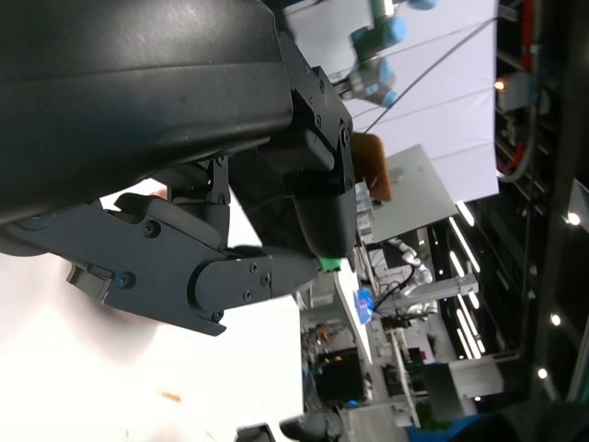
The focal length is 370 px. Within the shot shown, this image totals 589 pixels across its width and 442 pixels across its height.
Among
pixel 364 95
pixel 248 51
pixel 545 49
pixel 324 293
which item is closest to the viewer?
pixel 248 51

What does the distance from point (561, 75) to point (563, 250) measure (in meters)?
1.761

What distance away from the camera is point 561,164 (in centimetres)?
351.7

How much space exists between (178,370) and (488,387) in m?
6.059

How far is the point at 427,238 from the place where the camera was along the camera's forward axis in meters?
5.663

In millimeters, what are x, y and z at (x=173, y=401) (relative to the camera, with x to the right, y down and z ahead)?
(-127, 183, 365)

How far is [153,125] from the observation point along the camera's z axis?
0.065 meters

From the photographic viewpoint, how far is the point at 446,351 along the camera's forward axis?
524.6cm

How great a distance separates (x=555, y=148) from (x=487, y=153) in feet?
5.616

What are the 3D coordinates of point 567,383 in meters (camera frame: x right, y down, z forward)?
(3.386, 2.058, 4.567)

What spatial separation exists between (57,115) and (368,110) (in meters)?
2.212

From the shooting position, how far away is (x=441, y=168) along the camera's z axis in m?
2.513

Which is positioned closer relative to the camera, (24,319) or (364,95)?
(24,319)

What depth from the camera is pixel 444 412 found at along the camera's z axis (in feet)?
11.760

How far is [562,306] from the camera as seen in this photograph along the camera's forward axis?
4.170 metres

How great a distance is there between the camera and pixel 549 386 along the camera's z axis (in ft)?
15.908

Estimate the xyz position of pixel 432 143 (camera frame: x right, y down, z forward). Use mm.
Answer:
(874, -514, 2401)

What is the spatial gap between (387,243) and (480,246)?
10.260 feet

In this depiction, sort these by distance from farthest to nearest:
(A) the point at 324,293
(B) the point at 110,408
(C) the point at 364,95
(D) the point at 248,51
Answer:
1. (A) the point at 324,293
2. (C) the point at 364,95
3. (B) the point at 110,408
4. (D) the point at 248,51

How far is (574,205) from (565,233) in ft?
1.073

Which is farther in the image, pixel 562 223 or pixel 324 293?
pixel 562 223

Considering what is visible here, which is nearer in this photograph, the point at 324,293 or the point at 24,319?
the point at 24,319

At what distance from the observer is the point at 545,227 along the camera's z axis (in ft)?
13.433
